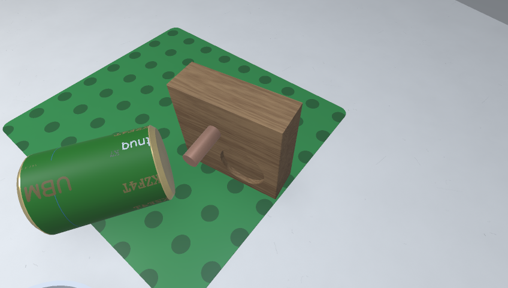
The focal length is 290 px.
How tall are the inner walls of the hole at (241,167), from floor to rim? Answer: 0.5 cm.
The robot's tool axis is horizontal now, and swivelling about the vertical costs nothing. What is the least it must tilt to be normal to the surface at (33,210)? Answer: 38 deg.
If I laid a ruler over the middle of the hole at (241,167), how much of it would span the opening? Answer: 4.9 cm.
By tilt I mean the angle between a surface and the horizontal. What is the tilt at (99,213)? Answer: 86 deg.
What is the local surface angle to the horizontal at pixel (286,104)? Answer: 0 deg.
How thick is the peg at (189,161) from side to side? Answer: 1.4 cm.
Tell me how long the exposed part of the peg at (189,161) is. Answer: 3.6 cm.
